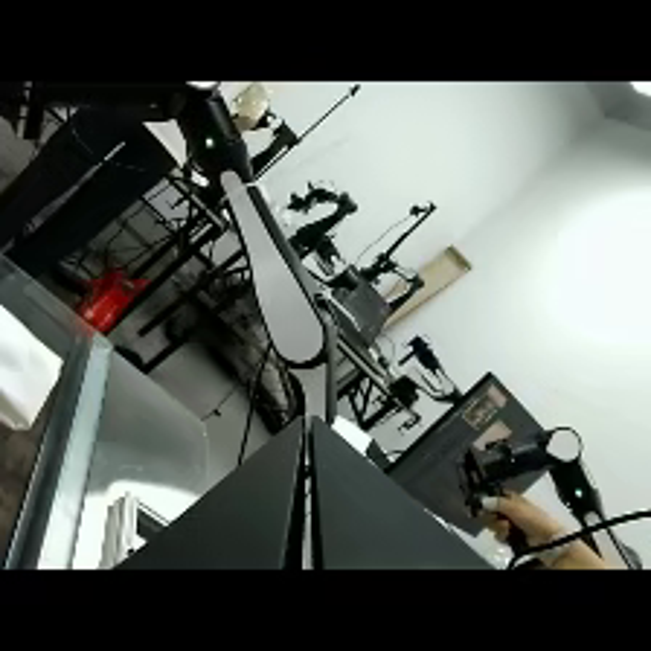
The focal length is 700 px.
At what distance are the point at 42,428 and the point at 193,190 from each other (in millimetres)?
1895

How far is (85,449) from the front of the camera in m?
0.932

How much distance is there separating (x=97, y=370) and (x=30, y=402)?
251mm

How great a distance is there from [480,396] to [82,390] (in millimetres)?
1011

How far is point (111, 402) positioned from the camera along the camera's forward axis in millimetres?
1092

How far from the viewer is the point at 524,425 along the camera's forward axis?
6.133 ft

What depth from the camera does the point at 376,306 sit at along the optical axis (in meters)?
3.321

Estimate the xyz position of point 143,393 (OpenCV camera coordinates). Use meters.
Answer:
(-0.275, 0.099, 1.205)

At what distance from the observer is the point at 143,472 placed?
40.50 inches

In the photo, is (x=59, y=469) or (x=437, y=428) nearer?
(x=59, y=469)

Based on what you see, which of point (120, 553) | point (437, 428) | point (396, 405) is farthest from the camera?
point (396, 405)

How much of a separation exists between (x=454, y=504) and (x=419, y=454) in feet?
0.957

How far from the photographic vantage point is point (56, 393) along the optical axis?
981 millimetres

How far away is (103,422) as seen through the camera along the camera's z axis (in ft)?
3.360

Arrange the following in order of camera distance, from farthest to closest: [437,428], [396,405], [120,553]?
[396,405] > [437,428] > [120,553]

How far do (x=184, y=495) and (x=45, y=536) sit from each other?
336mm

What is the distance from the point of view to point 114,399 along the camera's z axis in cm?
110.4

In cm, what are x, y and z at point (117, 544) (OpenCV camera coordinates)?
(-22.3, 25.1, 83.8)

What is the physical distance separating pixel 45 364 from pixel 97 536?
0.249 m

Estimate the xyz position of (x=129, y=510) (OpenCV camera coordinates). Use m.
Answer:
(-0.223, 0.223, 0.893)

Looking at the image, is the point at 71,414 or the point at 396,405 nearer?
the point at 71,414

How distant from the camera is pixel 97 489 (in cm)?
90.3
